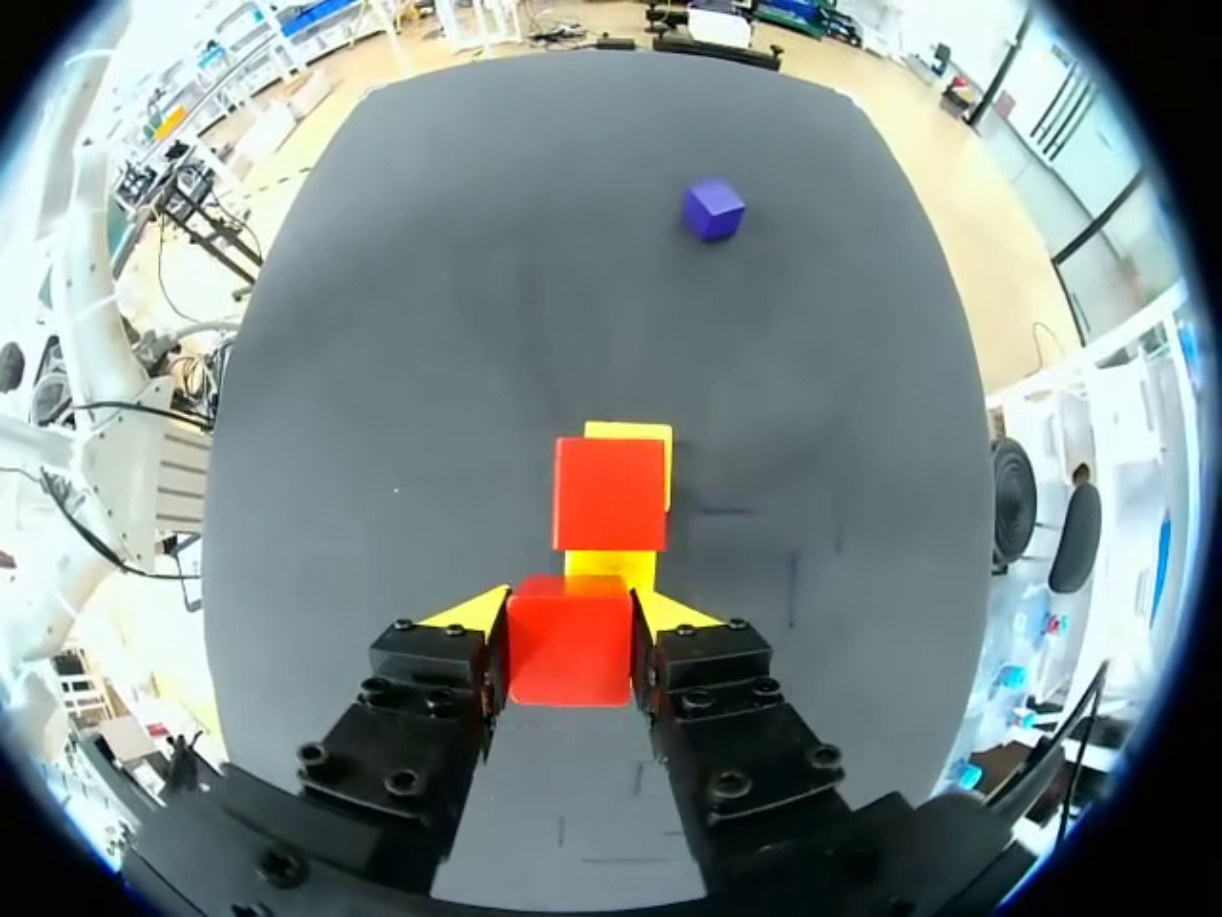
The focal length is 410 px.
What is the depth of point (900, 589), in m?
0.196
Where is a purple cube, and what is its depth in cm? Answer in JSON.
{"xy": [715, 209], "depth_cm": 22.4}
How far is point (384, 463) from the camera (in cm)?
23.4
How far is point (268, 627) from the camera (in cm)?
21.6
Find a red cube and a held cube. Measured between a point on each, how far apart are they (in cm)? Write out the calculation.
Red cube: at (613, 495), depth: about 10.6 cm
Held cube: at (568, 646), depth: about 8.9 cm
Offset in the image plane: about 3.7 cm
Depth offset = 10.6 - 8.9 = 1.7 cm
Straight-line distance = sqrt(offset in the image plane^2 + depth offset^2) = sqrt(3.7^2 + 1.7^2) = 4.1 cm
